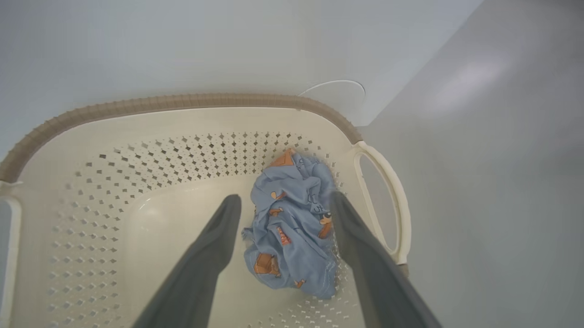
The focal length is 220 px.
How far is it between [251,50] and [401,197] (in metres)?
0.174

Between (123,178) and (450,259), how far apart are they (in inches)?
18.71

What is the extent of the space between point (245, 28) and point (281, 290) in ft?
0.894

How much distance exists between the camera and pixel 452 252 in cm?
36.0

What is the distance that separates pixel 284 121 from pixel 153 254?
0.229 m

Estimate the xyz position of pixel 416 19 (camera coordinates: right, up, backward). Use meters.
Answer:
(0.110, 0.141, -0.192)

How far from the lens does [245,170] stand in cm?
30.7

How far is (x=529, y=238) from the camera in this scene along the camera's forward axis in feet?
1.328

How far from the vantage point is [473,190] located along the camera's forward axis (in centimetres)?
41.6

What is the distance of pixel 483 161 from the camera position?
44.9 centimetres

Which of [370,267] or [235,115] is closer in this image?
[370,267]

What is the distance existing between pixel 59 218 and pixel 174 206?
0.398 feet

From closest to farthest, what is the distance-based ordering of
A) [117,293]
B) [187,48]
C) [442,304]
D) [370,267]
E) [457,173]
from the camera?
1. [370,267]
2. [187,48]
3. [117,293]
4. [442,304]
5. [457,173]

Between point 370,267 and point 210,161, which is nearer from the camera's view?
point 370,267

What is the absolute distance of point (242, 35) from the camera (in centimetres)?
16.9

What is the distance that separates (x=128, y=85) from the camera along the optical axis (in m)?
0.184

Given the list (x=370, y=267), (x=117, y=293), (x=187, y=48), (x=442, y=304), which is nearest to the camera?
(x=370, y=267)

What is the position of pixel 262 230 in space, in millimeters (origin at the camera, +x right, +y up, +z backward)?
(-34, -58, -240)

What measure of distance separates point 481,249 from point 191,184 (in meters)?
0.482

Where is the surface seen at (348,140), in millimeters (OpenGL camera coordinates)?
(55, 35, -222)

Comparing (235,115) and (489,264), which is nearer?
(235,115)

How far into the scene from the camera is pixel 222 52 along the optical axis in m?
0.178

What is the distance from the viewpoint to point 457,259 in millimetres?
357
